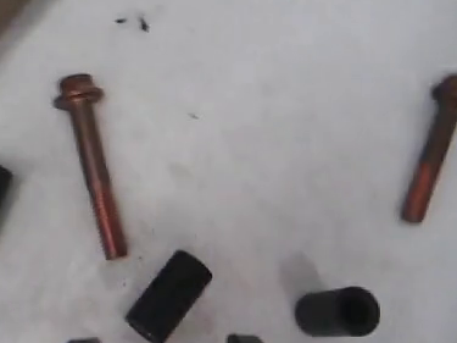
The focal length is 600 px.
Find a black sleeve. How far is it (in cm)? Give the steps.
Position in the image: (168, 296)
Edge pixels: (140, 335), (198, 259)
Span in the image = √((198 - 140)² + (335 - 259)²) = 96 px
Actual span ≈ 3.1 cm
Depth = focal length × actual span / span in the image = 600 × 3.1 / 96 = 19.4 cm
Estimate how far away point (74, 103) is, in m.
0.208
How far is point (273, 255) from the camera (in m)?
0.212
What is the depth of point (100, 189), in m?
0.204
